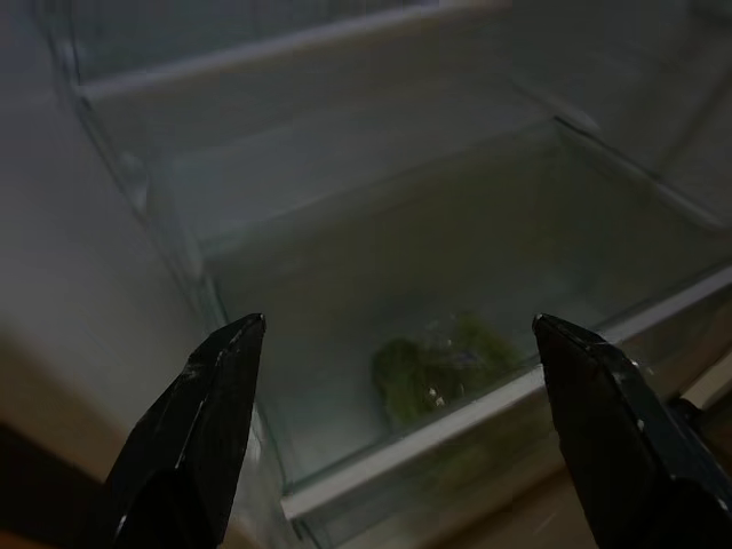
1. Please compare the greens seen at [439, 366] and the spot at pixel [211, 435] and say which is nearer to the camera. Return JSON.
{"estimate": "spot at pixel [211, 435]"}
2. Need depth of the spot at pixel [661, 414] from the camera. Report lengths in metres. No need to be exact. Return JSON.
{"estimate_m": 0.07}
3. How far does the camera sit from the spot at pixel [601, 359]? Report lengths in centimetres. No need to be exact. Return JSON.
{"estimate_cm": 8}
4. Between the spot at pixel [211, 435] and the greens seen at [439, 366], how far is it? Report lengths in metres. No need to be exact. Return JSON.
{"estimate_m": 0.46}
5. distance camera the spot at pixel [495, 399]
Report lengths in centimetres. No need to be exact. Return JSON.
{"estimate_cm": 31}
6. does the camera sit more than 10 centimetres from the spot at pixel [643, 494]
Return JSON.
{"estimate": false}
